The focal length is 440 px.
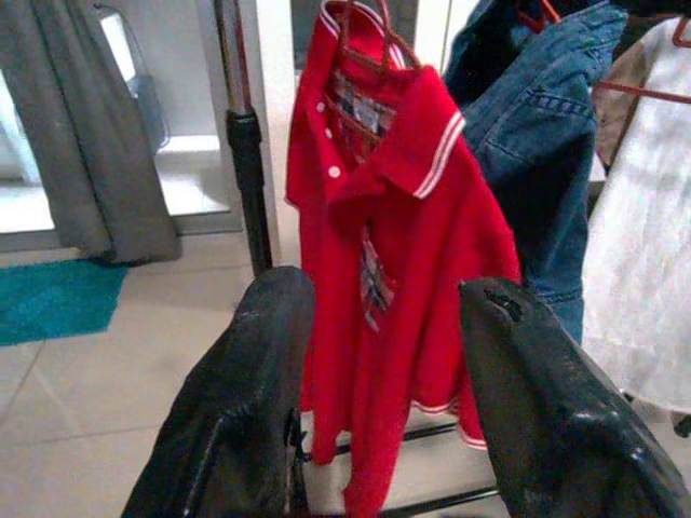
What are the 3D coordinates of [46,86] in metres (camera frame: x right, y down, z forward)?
(-0.637, -0.367, 0.905)

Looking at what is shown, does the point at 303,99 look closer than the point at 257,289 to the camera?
No

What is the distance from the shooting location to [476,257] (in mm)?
300

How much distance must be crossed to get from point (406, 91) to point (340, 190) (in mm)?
139

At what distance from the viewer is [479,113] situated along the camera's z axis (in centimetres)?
31.0

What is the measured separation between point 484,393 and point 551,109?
0.828 feet

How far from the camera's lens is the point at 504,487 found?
0.248ft

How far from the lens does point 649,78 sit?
51.9 centimetres

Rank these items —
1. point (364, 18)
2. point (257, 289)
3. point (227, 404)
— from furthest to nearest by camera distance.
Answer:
point (364, 18)
point (257, 289)
point (227, 404)

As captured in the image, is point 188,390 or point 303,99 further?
point 303,99

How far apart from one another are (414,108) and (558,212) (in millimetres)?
122

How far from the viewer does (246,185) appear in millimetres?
406

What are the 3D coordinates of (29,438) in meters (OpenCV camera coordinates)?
(-0.632, 0.349, 0.853)

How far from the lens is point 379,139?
0.355 meters

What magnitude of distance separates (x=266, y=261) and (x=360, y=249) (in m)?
0.104

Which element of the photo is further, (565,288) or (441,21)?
(441,21)

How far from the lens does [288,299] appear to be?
8.0cm

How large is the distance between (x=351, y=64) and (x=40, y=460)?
0.921 m

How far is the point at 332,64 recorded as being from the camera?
407 mm

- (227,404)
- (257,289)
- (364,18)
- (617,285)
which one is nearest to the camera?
(227,404)

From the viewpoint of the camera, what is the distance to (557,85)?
0.910ft

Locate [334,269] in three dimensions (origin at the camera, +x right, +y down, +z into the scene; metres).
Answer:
(-0.018, 0.009, 0.483)

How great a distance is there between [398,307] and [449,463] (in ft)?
1.967
